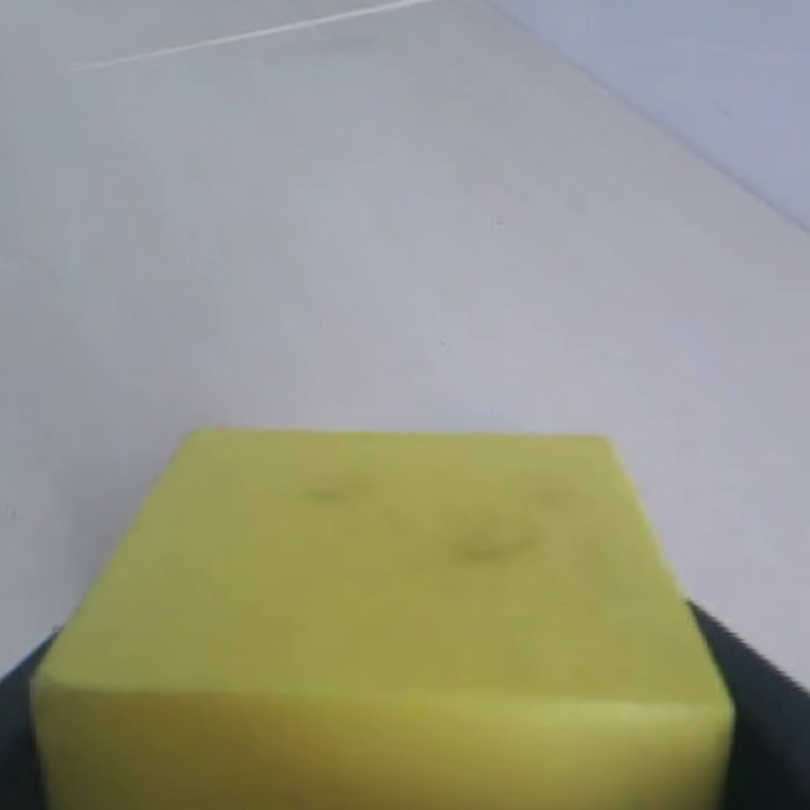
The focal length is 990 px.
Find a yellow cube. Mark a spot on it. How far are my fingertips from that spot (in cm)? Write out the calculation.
Where the fingertips would meet: at (383, 679), depth ≈ 12.0 cm
Yellow cube: at (371, 680), depth ≈ 8.1 cm
Forward = object depth - fingertip depth = 8.1 - 12.0 = -3.9 cm
Right of the fingertips ≈ -0.2 cm
Down from the fingertips ≈ -1.1 cm
Straight-line distance = sqrt(forward^2 + right^2 + down^2) = sqrt((-3.9)^2 + (-0.2)^2 + (-1.1)^2) = 4.1 cm
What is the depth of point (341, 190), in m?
0.629
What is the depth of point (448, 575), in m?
0.095
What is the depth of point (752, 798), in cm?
8.5
